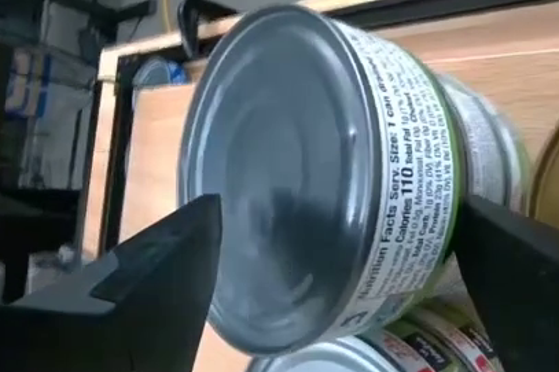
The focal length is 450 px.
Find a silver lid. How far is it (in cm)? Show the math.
Position in the image: (280, 140)
Edges: (280, 6), (280, 352)
Size in pixels = 352 - 6 = 346 px
True size ≈ 8.1 cm
Distance from the camera = focal length · true size / size in pixels = 450 · 8.1 / 346 = 10.5 cm
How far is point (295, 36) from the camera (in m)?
0.106
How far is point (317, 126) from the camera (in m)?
0.100
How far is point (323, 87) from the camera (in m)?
0.099
